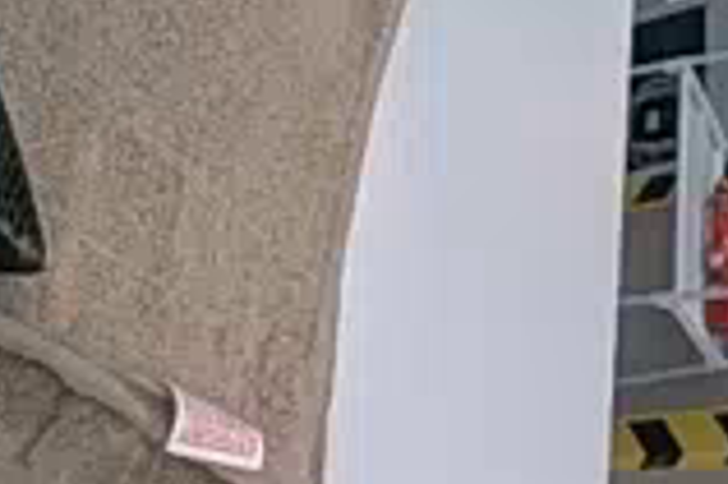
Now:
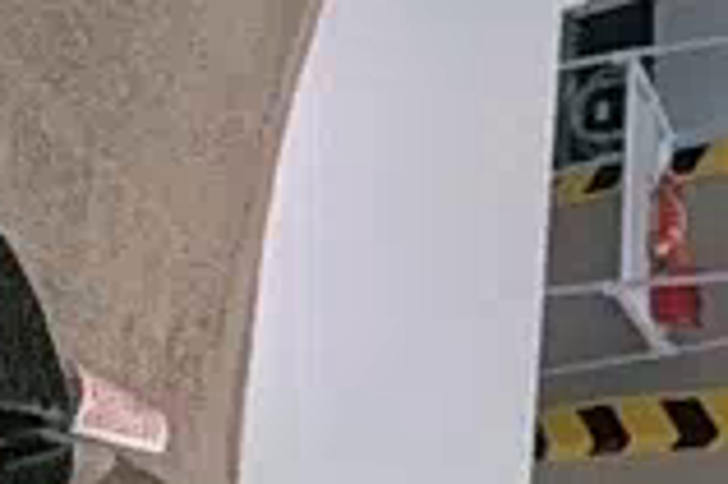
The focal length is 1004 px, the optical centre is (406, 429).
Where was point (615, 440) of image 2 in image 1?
[667, 454]
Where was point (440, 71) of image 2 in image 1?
[515, 77]
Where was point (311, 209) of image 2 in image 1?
[391, 219]
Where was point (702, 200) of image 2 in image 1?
out of view
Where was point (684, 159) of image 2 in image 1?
out of view
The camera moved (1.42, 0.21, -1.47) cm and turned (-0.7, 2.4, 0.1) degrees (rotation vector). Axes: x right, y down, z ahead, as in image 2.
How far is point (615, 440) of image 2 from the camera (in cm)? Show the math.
Same point in image 1: (667, 454)
Lens distortion: small
With the camera's turn undone = (667, 454) rotated by (0.7, -2.4, -0.1) degrees = (623, 441)
Disparity in x = 623 - 615 = 8 px, too small to triangulate
Depth ~ 218.4 cm
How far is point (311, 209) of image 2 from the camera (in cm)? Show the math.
Same point in image 1: (391, 219)
Lens distortion: small
With the camera's turn undone = (391, 219) rotated by (0.7, -2.4, -0.1) degrees = (348, 206)
Disparity in x = 348 - 311 = 37 px
Pixels from centre = 348 - 406 = -58 px
Depth = (focal length * move right - pixels from centre * move ahead) / disparity = (1004 * 1.42 - (-58) * (-1.47)) / 37 = (1425.68 - 85.26) / 37 = 1340.42 / 37 = 36.2 cm
